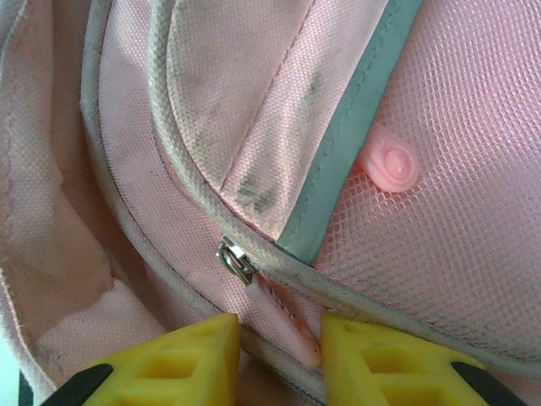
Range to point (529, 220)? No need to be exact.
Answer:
The camera sees point (529, 220) at a depth of 90 millimetres.
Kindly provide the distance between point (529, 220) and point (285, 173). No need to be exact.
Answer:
Straight-line distance, point (529, 220) to point (285, 173): 68 millimetres.
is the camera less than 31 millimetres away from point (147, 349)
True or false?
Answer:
false
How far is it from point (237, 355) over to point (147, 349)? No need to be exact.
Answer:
The direct distance between point (237, 355) and point (147, 349) works out to 27 millimetres.
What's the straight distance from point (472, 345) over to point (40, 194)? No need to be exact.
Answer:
A string stretched from point (472, 345) to point (40, 194) would measure 110 millimetres.
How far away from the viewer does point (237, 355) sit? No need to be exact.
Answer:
Point (237, 355) appears at a camera distance of 88 millimetres.
